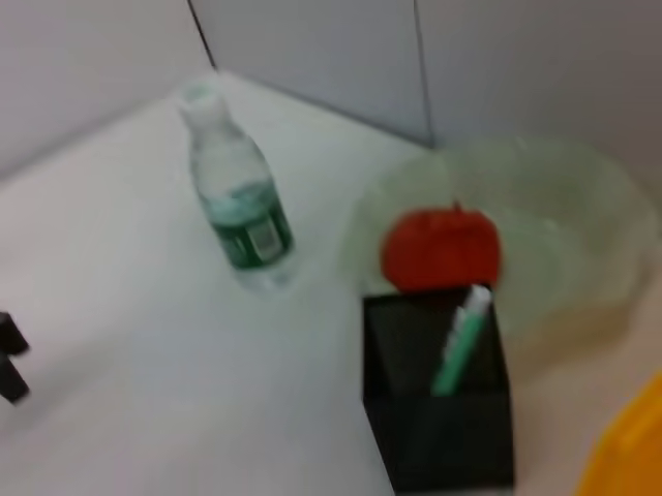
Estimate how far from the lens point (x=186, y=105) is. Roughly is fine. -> 44 cm
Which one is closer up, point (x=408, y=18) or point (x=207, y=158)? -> point (x=207, y=158)
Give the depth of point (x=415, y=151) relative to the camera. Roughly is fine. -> 65 cm
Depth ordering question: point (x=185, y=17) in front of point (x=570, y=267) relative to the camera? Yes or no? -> no
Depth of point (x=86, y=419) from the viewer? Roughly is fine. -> 47 cm
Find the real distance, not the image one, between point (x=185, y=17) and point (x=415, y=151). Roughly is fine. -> 40 cm
